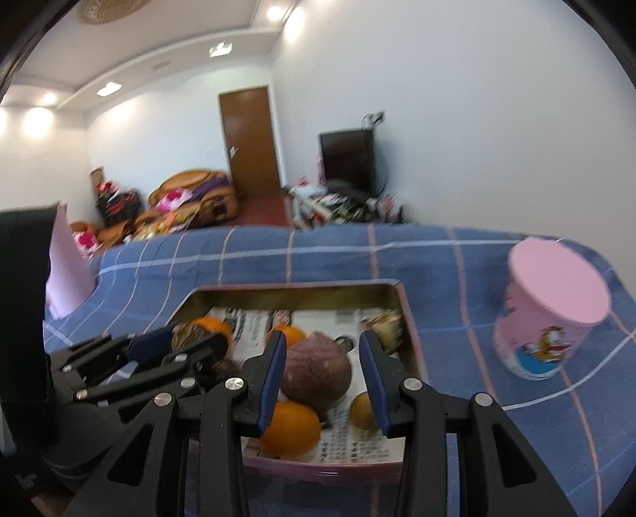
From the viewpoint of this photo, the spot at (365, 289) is 0.21 m away.
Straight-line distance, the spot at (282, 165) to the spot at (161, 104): 2.57 m.
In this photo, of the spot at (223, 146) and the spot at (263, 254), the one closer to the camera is the spot at (263, 254).
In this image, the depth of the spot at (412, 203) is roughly 1.30 m.
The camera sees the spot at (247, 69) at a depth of 2.99 m.
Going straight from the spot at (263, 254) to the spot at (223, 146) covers 4.21 m.
